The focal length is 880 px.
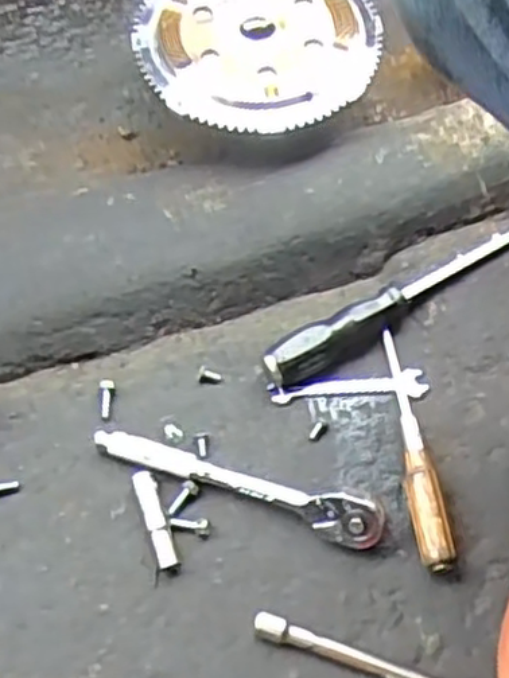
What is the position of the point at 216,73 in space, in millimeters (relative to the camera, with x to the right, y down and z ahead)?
(-27, -193, 650)

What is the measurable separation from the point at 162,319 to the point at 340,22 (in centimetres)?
27.1

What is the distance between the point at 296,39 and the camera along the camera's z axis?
67.9 cm

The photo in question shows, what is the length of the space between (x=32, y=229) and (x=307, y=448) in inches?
10.03

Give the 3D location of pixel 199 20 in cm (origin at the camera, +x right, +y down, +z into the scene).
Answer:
(-4.0, -24.0, 67.5)

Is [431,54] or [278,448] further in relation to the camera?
[278,448]

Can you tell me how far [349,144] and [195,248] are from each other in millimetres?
144

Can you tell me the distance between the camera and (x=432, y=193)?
0.654 meters

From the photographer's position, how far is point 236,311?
2.112 feet

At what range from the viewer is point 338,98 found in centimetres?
63.4

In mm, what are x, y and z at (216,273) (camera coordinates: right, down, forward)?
(-27, -46, 633)

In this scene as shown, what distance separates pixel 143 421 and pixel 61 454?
6.0 centimetres

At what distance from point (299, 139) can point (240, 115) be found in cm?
4.8

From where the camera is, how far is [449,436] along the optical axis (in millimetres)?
610

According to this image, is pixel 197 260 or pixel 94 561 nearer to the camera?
pixel 94 561

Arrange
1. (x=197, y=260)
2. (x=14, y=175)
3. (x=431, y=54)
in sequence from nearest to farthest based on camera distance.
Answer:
(x=431, y=54)
(x=197, y=260)
(x=14, y=175)

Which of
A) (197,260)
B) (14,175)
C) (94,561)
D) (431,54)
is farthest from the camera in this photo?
(14,175)

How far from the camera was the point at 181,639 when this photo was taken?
0.552 metres

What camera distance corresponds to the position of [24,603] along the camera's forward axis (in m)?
0.564

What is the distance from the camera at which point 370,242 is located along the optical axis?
651 millimetres

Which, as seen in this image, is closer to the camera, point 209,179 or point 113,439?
point 113,439

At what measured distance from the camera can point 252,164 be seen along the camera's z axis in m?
0.654

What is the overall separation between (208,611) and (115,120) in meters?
0.399
